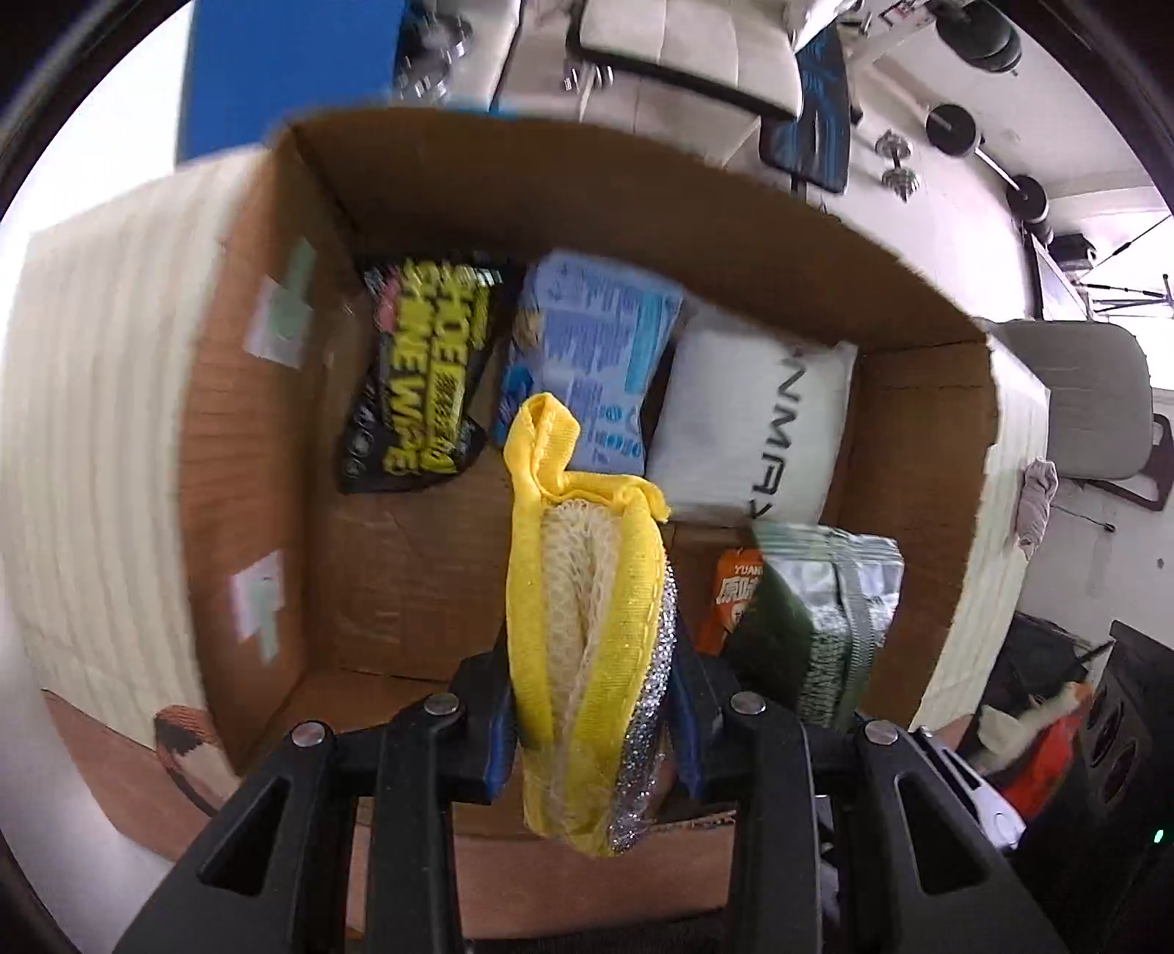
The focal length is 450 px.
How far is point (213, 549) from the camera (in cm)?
12.1
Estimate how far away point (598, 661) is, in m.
0.080
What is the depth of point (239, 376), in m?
0.122
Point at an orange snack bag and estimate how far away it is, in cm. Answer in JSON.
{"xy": [731, 581], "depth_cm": 22.1}
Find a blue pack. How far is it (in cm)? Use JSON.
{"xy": [593, 323], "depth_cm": 17.8}
